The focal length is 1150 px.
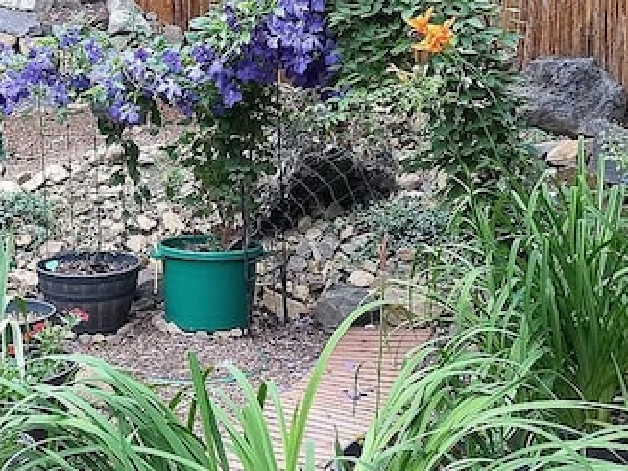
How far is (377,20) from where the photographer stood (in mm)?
3508

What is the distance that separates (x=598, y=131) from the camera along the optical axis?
4.73 metres

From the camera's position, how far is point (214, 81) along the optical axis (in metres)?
3.73

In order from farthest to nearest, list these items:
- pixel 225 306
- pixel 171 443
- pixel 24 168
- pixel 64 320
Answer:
pixel 24 168, pixel 225 306, pixel 64 320, pixel 171 443

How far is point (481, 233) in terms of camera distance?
2450 millimetres

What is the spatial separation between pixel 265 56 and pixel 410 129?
1215 mm

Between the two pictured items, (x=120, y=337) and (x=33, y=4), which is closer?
(x=120, y=337)

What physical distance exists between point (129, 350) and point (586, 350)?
1961 mm

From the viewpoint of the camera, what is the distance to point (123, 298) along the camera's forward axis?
407cm

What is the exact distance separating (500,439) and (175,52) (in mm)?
2312

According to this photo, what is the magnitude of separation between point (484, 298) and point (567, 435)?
396 mm

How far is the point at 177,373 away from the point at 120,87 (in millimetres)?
971

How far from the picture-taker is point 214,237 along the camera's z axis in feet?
13.6

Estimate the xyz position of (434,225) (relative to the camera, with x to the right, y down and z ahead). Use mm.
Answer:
(435, -36, 4177)

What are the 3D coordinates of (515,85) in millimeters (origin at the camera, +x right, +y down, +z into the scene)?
(588, -439, 3378)

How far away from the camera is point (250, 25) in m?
3.59

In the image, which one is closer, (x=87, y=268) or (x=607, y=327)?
(x=607, y=327)

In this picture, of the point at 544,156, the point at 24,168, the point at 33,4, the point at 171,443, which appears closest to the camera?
the point at 171,443

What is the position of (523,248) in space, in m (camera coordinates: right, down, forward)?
(0.48, 0.03, 2.67)

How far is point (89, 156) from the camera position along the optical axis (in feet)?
19.6

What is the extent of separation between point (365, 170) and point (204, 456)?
3323 mm

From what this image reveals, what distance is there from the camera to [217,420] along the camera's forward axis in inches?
66.5

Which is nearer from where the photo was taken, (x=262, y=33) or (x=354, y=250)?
(x=262, y=33)
